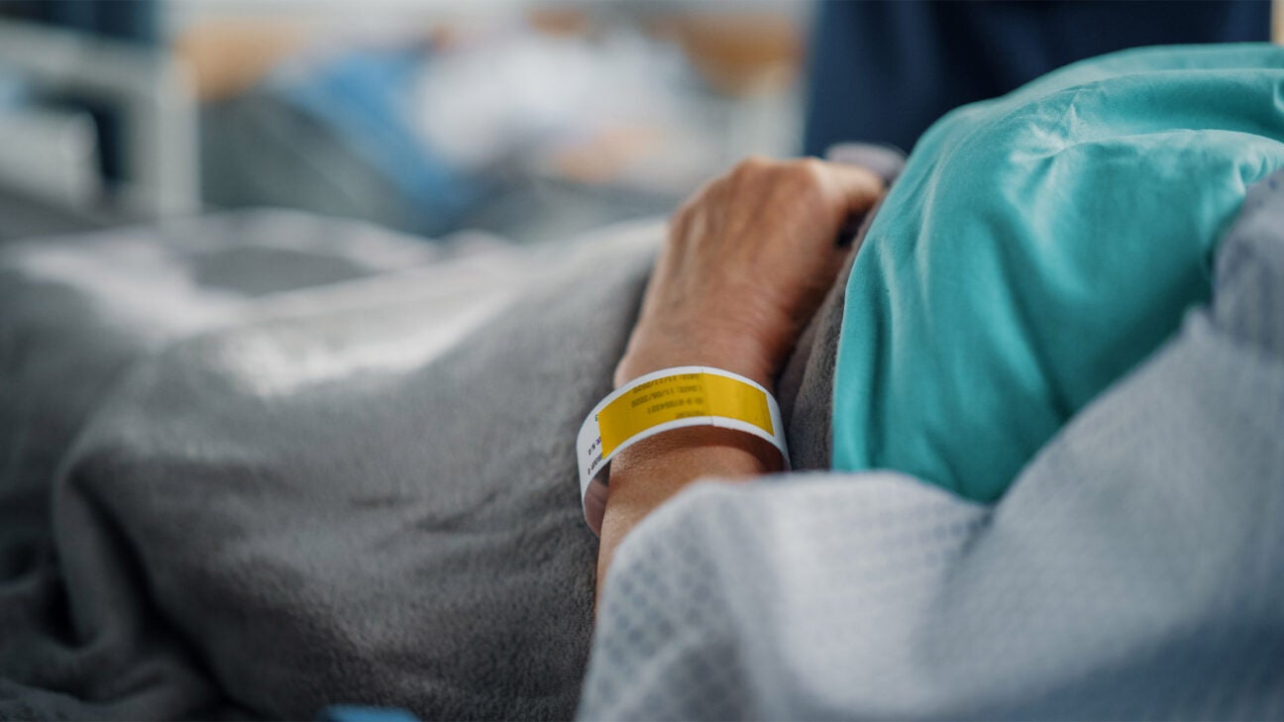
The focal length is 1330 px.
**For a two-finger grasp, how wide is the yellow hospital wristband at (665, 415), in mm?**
20 millimetres

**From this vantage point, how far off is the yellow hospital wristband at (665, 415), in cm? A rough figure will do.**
47 centimetres

